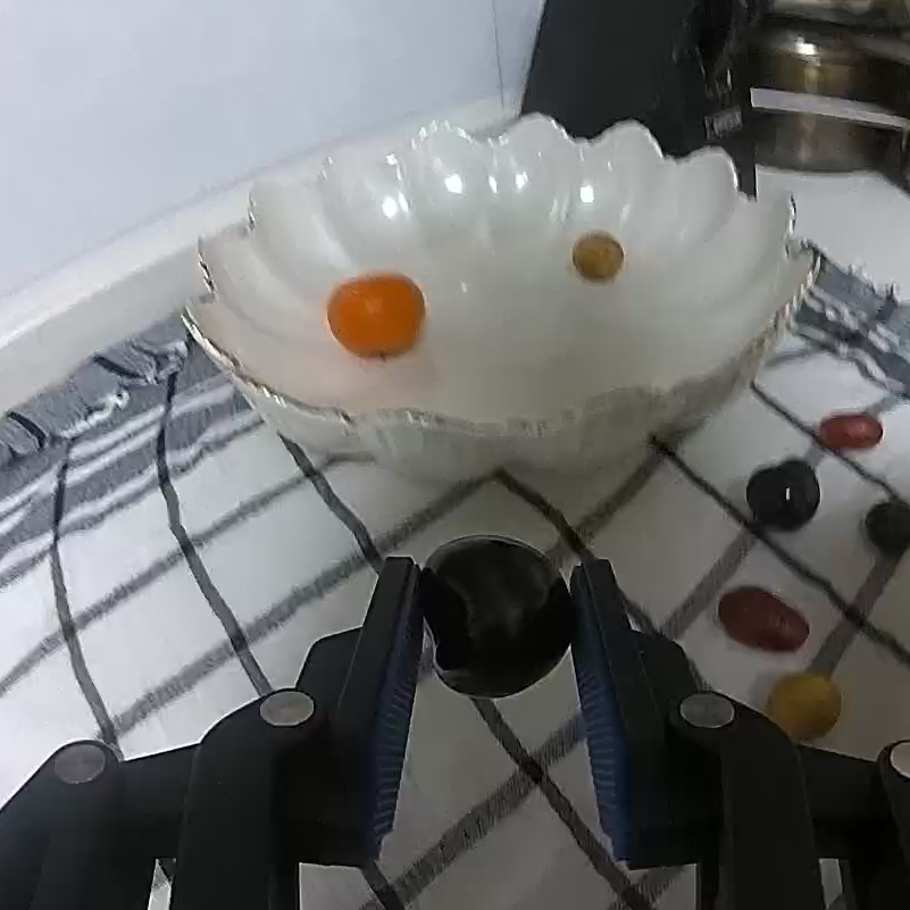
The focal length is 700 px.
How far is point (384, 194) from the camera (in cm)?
40.2
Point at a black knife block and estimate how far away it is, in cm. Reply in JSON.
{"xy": [639, 17], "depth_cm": 35.9}
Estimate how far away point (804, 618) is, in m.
0.209
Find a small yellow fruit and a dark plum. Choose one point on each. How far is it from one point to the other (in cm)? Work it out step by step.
Small yellow fruit: at (803, 704), depth ≈ 17.8 cm
Dark plum: at (497, 615), depth ≈ 11.2 cm
Difference in the image plane ≈ 10.6 cm
Depth difference = 17.8 - 11.2 = 6.6 cm
Total distance = √(difference in the image plane² + depth difference²) = √(10.6² + 6.6²) = 12.5 cm
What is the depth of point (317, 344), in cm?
33.7
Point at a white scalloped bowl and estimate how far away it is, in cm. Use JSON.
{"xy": [277, 265], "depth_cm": 35.4}
